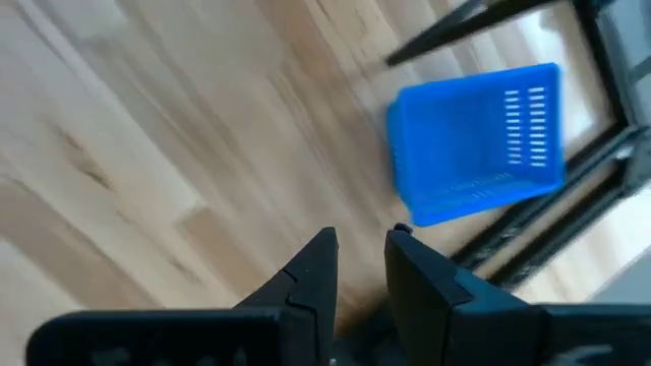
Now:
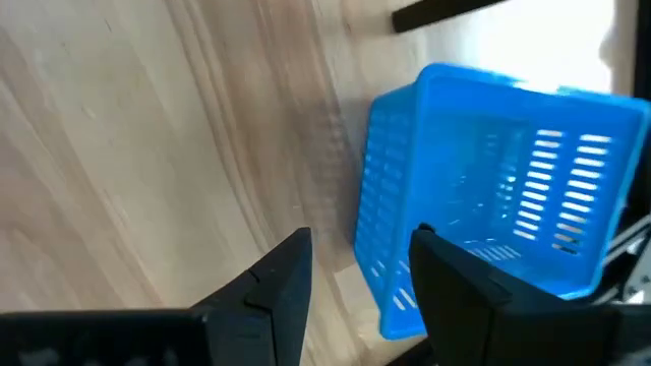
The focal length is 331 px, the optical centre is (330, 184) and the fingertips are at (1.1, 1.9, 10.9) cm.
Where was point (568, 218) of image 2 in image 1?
[535, 143]
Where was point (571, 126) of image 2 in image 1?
[518, 87]
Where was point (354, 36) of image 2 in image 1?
[368, 77]
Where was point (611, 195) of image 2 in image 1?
[553, 122]
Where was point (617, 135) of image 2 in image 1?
[546, 85]
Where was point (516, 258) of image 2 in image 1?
[508, 178]
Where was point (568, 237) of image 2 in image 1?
[538, 156]
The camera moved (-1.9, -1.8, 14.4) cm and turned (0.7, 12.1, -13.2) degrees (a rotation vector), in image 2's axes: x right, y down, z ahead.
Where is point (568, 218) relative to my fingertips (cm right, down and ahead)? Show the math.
Match in image 1: (535, 143)
Lens distortion: small
Corrected for the turn = (535, 143) rotated by (-0.7, -12.1, 13.2) degrees = (452, 187)
Parallax in x = 452 - 568 = -116 px
Pixels from centre = 452 - 330 = 122 px
Depth = (focal length · move right - pixels from centre · move ahead) / parallax = (331 · (-1.9) - 122 · 14.4) / (-116) = (-628.9 - 1756.8) / (-116) = -2385.7 / (-116) = 20.6 cm
Right of the camera ≈ 15.0 cm
Down from the camera ≈ 2.1 cm
Offset = (right, down, depth) - fingertips = (15.0, 2.1, 20.6) - (1.1, 1.9, 10.9) = (13.9, 0.2, 9.7) cm
Is that point where the fingertips would close? no
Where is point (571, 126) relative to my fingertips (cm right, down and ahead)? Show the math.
Match in image 1: (518, 87)
Lens distortion: small
Corrected for the turn = (518, 87) rotated by (-0.7, -12.1, 13.2) degrees = (449, 134)
Parallax in x = 449 - 571 = -122 px
Pixels from centre = 449 - 330 = 119 px
Depth = (focal length · move right - pixels from centre · move ahead) / parallax = (331 · (-1.9) - 119 · 14.4) / (-122) = (-628.9 - 1713.6) / (-122) = -2342.5 / (-122) = 19.2 cm
Right of the camera ≈ 14.2 cm
Down from the camera ≈ -3.4 cm
Offset = (right, down, depth) - fingertips = (14.2, -3.4, 19.2) - (1.1, 1.9, 10.9) = (13.1, -5.3, 8.3) cm
Is that point where the fingertips would close? no
